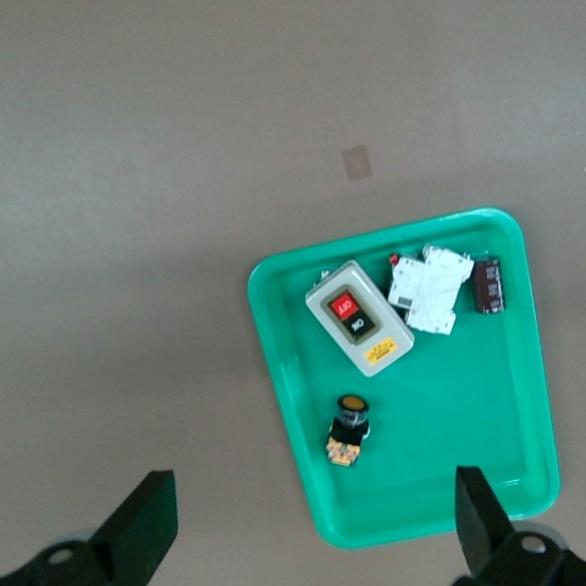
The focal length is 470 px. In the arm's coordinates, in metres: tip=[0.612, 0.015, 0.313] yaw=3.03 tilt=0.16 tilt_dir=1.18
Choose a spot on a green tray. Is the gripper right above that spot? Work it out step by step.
Green tray: pixel (462, 402)
Spot straight below the gripper: (349, 295)
Offset right in the picture ≈ 0.114 m
Offset up in the picture ≈ -0.130 m
Picture right, in the arm's axes = (cos(yaw), sin(yaw)) = (cos(3.03), sin(3.03)) = (-0.994, 0.111)
Picture up, in the arm's axes = (-sin(yaw), cos(yaw)) = (-0.111, -0.994)
Move = offset right × picture right + offset up × picture up = 0.114 × (-0.994, 0.111) + (-0.130) × (-0.111, -0.994) = (-0.099, 0.142) m
New position = tip + move = (0.612, 0.015) + (-0.099, 0.142) = (0.513, 0.157) m
Length of the move = √((-0.099)² + 0.142²) = 0.173 m
Lined up (within 0.02 m)? 0.173 ≥ 0.02, so no
